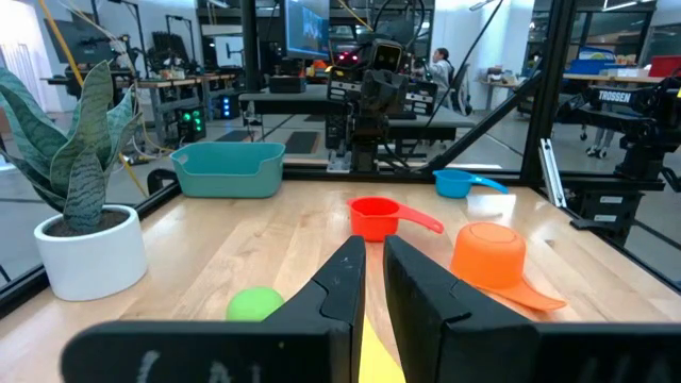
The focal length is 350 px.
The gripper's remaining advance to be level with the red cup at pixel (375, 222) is 13.7 in.
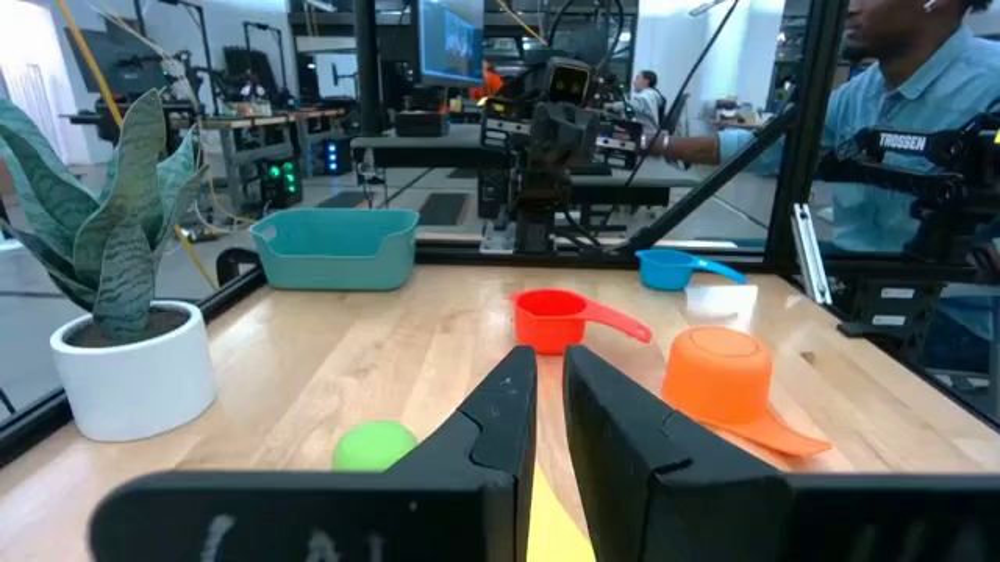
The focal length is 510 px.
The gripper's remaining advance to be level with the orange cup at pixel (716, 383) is 9.0 in.
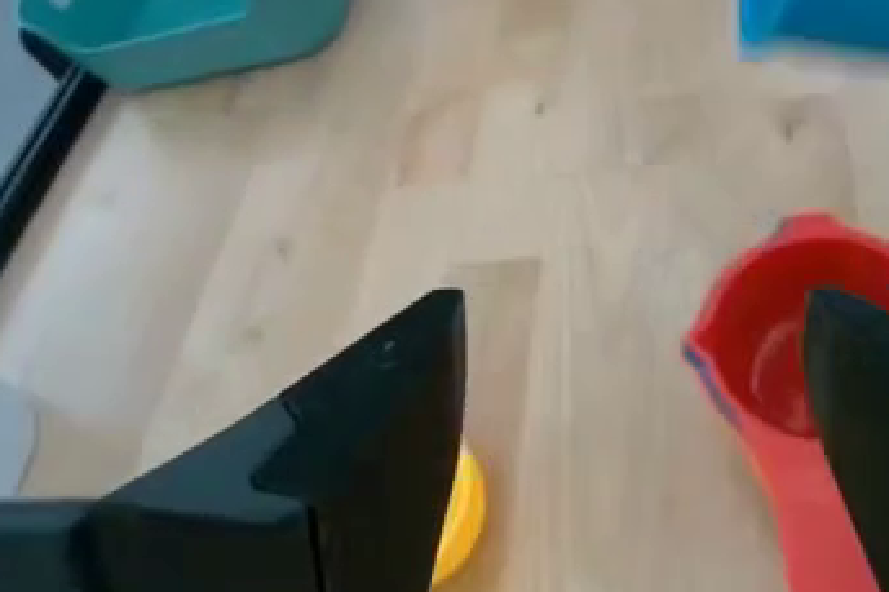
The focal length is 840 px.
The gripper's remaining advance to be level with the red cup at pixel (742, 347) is 6.5 in.
